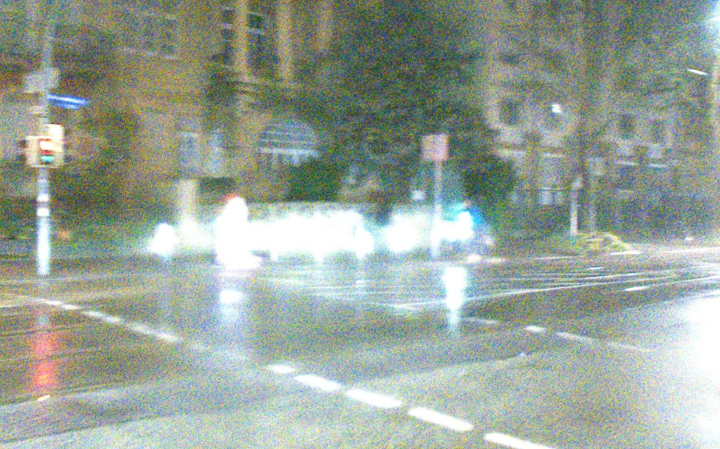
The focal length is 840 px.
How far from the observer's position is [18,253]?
19695 millimetres

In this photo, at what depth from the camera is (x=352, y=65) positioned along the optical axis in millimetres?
28570

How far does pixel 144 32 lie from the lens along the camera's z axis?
1127 inches

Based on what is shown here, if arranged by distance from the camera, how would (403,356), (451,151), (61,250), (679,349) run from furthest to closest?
(451,151) → (61,250) → (679,349) → (403,356)

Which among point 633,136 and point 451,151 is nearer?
point 451,151

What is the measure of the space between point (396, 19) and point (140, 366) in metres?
23.3

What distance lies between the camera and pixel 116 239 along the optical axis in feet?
73.2

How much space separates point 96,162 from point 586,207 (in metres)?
17.3

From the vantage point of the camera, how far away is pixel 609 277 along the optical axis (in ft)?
56.5

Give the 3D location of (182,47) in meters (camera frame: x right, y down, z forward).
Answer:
(-6.33, -6.03, 29.61)

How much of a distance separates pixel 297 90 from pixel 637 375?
964 inches

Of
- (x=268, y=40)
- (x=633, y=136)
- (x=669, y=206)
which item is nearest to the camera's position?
(x=268, y=40)

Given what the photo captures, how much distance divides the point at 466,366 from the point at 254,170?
2209cm

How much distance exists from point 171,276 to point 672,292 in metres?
10.8

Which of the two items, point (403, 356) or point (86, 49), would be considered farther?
point (86, 49)

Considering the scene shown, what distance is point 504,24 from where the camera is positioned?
141ft

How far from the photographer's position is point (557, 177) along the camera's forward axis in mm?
46737

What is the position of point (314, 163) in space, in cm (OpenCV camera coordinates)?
(-171, -218, 3164)

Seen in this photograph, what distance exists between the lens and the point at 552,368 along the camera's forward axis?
7984 mm

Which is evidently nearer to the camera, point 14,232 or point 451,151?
point 14,232

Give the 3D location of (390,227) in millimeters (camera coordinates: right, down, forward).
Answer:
(919, 90, 25962)

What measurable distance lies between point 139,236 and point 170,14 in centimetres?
993

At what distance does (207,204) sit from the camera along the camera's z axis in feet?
76.9
